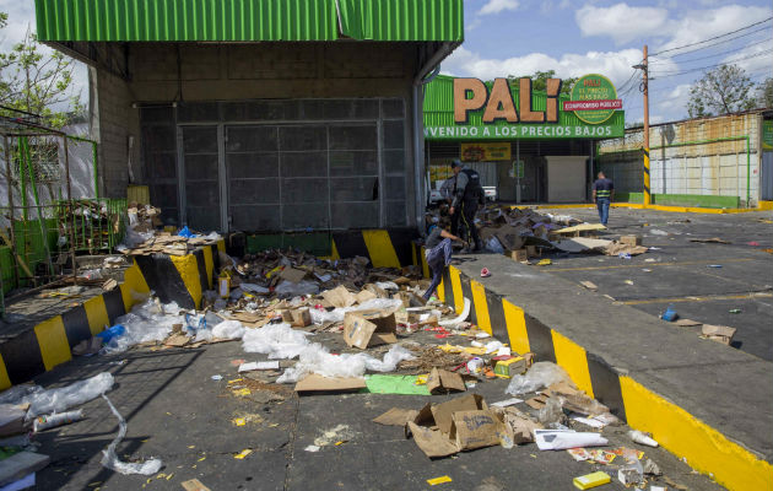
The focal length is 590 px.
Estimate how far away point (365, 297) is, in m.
8.74
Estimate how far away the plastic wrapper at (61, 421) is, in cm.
454.3
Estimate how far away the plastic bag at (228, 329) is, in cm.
716.0
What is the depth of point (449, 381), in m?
5.10
